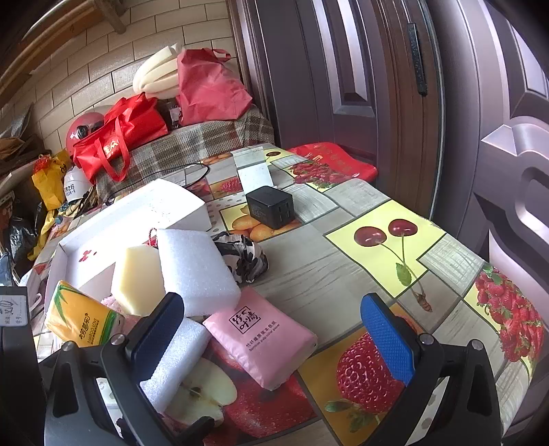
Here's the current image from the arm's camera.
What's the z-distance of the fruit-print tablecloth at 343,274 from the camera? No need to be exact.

20 centimeters.

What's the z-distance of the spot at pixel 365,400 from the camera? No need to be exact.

10 centimeters.

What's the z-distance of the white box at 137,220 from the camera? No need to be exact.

37 centimeters.

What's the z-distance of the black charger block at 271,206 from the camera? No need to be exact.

26 centimeters.

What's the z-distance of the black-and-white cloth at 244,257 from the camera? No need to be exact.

21 centimeters.

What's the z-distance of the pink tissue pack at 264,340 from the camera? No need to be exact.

13 centimeters.

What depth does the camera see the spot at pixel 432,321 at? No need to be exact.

13 centimeters.

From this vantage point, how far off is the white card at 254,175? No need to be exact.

38 centimeters.

